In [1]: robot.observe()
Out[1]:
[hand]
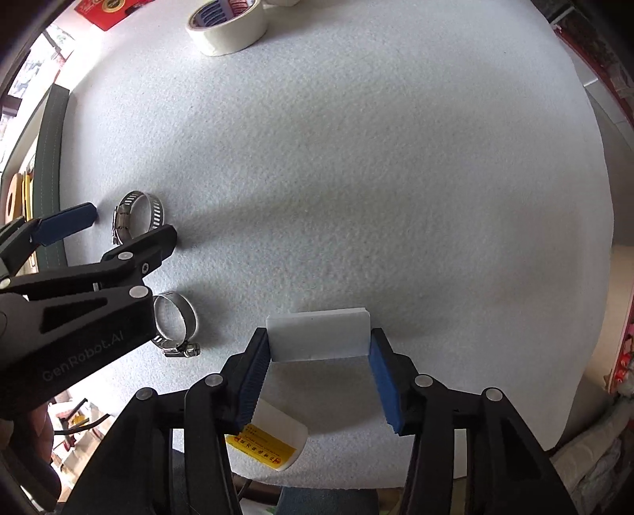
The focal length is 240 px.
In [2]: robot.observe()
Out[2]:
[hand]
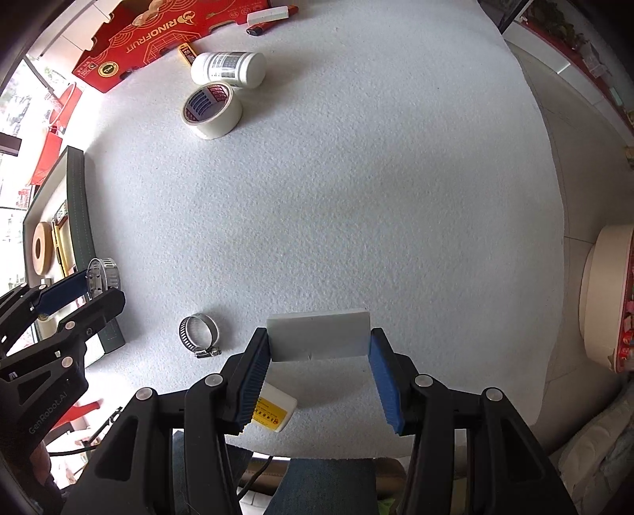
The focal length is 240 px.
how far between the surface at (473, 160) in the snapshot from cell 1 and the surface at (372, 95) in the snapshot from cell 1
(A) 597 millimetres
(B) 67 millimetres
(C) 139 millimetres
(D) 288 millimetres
B
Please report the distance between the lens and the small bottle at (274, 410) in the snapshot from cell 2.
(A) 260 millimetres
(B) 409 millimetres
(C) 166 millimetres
C
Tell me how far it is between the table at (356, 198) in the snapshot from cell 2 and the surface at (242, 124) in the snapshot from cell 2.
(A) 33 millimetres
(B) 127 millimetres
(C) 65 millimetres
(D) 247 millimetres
B
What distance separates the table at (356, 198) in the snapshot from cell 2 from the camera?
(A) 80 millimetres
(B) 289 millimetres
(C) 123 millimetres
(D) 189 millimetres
D
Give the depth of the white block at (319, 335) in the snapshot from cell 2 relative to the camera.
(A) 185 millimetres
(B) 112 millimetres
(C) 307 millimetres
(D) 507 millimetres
B
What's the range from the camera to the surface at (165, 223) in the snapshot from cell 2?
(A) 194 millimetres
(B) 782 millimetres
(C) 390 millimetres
A
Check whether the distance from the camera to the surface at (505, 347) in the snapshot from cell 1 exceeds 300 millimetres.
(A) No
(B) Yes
A
